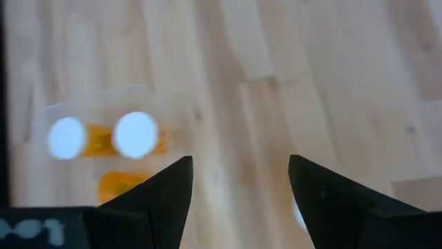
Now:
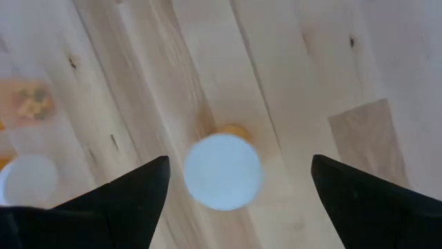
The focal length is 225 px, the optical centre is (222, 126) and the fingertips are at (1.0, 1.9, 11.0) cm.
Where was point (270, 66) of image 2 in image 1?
[346, 137]
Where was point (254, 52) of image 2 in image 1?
[334, 126]
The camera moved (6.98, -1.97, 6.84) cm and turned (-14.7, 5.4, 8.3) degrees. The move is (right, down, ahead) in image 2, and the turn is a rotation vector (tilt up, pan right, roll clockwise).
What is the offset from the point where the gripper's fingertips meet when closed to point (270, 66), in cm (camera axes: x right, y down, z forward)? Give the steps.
In image 1: (346, 137)
Lens distortion: small
Without the rotation = (346, 137) rotated by (14.7, -5.4, -8.3) degrees = (319, 63)
Disparity in x = 319 - 270 = 49 px
Pixels from centre = 319 - 222 = 97 px
Depth = (focal length * move right - pixels from centre * move ahead) / disparity = (225 * 6.98 - 97 * 6.84) / 49 = (1570.5 - 663.48) / 49 = 907.02 / 49 = 18.5 cm
Right of the camera = (x - centre x) * depth / focal length = (270 - 222) * 18.5 / 225 = 3.9 cm
Down from the camera = (y - centre y) * depth / focal length = (66 - 126) * 18.5 / 225 = -4.9 cm
From the fingertips = (right, down, depth) - fingertips = (3.9, -4.9, 18.5) - (1.0, 1.9, 11.0) = (2.9, -6.8, 7.5) cm
Between the fingers? no
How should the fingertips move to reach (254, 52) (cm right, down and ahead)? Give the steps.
In image 1: (334, 126)
Lens distortion: small
Without the rotation = (334, 126) rotated by (14.7, -5.4, -8.3) degrees = (307, 53)
Disparity in x = 307 - 254 = 53 px
Pixels from centre = 307 - 222 = 85 px
Depth = (focal length * move right - pixels from centre * move ahead) / disparity = (225 * 6.98 - 85 * 6.84) / 53 = (1570.5 - 581.4) / 53 = 989.1 / 53 = 18.7 cm
Right of the camera = (x - centre x) * depth / focal length = (254 - 222) * 18.7 / 225 = 2.7 cm
Down from the camera = (y - centre y) * depth / focal length = (52 - 126) * 18.7 / 225 = -6.2 cm
From the fingertips = (right, down, depth) - fingertips = (2.7, -6.2, 18.7) - (1.0, 1.9, 11.0) = (1.7, -8.1, 7.7) cm
Between the fingers? no
